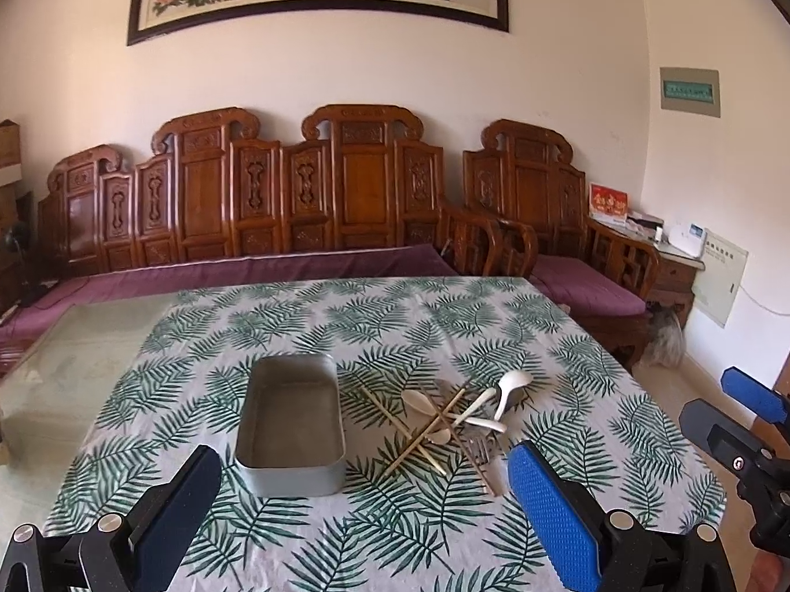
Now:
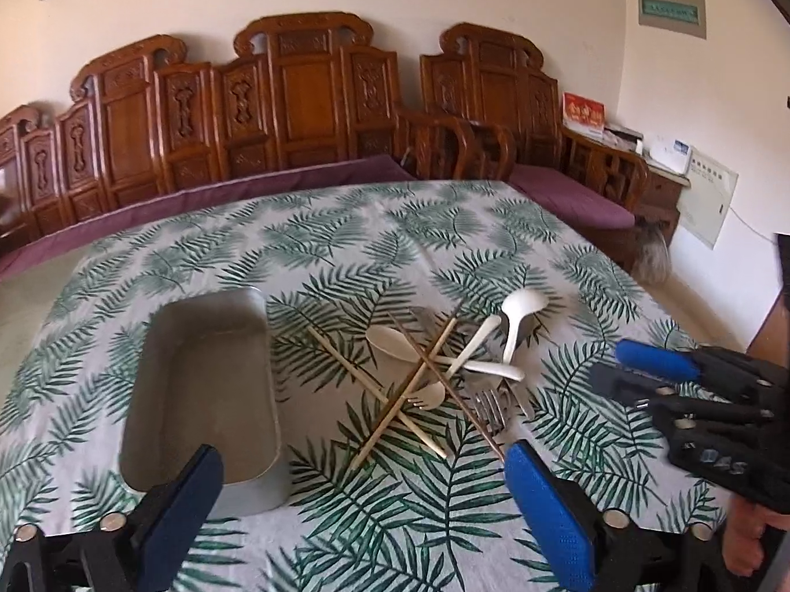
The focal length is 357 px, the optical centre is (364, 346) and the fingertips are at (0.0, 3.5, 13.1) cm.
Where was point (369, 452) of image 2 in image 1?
[396, 467]
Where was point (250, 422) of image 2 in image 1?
[319, 442]
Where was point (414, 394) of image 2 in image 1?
[429, 435]
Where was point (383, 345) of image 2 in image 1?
[412, 402]
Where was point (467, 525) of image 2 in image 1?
[455, 515]
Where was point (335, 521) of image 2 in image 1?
[370, 504]
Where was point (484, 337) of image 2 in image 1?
[482, 402]
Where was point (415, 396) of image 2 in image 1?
[430, 436]
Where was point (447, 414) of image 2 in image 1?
[450, 449]
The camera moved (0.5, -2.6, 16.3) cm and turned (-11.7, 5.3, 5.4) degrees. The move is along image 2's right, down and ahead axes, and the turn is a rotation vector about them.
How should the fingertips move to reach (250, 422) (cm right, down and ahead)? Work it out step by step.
Same point in image 1: (319, 442)
Lens distortion: small
With the camera's turn undone = (319, 442) rotated by (11.7, -5.3, -5.4) degrees = (293, 373)
Parallax in y = 373 - 422 = -49 px
Pixels from centre = 373 - 346 = 27 px
Depth = (focal length * move down - pixels from centre * move ahead) / parallax = (357 * (-2.6) - 27 * 16.3) / (-49) = (-928.2 - 440.1) / (-49) = -1368.3 / (-49) = 27.9 cm
Right of the camera ~ -9.4 cm
Down from the camera ~ 6.2 cm
Offset = (right, down, depth) - fingertips = (-9.4, 6.2, 27.9) - (0.0, 3.5, 13.1) = (-9.4, 2.7, 14.8) cm
If I closed now, would that point be between the fingertips? no
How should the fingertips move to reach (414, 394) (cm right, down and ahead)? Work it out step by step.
Same point in image 1: (429, 435)
Lens distortion: too large to triangulate
Depth by eye ~ 30.3 cm
Right of the camera = (x - centre x) * depth / focal length = (414 - 364) * 30.3 / 357 = 4.2 cm
Down from the camera = (y - centre y) * depth / focal length = (394 - 346) * 30.3 / 357 = 4.1 cm
Offset = (right, down, depth) - fingertips = (4.2, 4.1, 30.3) - (0.0, 3.5, 13.1) = (4.2, 0.6, 17.2) cm
If I closed now, would that point be between the fingertips? no
